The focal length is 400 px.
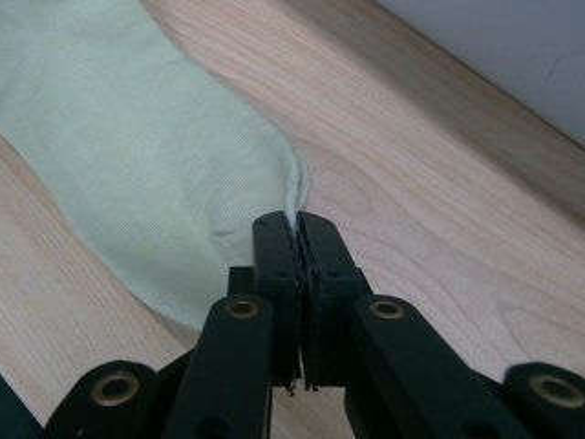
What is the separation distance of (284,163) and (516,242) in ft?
0.277

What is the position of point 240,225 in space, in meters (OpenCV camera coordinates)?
(-0.016, 0.002, 0.123)

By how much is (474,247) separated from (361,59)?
0.274 feet

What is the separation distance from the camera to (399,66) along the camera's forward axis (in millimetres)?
160

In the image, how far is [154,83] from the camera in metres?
0.150

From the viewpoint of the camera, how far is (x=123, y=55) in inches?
6.08

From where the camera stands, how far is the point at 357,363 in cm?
6.7

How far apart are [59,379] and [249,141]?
10.6cm

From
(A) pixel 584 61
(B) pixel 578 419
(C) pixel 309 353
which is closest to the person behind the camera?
(B) pixel 578 419

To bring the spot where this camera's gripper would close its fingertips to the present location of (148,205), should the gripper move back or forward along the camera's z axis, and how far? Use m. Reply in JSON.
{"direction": "forward", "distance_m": 0.020}

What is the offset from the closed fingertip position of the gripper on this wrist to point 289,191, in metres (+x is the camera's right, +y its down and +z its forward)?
(0.001, -0.015, 0.007)

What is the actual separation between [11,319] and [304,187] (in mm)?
118

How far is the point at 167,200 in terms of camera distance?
0.133 meters

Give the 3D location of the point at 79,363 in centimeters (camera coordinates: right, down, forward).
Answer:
(-7.5, 5.1, 13.3)

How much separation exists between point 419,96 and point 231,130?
0.244ft

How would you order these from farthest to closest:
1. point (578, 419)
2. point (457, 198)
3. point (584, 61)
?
point (457, 198) → point (584, 61) → point (578, 419)

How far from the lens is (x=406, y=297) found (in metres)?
0.139

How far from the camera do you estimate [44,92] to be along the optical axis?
0.150 metres

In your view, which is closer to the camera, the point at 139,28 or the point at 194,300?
the point at 194,300

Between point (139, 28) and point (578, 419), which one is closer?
point (578, 419)

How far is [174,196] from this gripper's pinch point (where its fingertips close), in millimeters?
46

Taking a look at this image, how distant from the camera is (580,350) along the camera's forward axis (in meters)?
0.134

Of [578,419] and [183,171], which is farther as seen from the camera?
[183,171]

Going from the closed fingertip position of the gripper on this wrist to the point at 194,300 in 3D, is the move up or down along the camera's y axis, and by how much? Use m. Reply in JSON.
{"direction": "down", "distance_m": 0.019}

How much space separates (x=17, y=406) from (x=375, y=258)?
18.4 centimetres

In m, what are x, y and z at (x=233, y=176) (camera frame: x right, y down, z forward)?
(-0.020, -0.014, 0.129)

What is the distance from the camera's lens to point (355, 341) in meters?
0.065
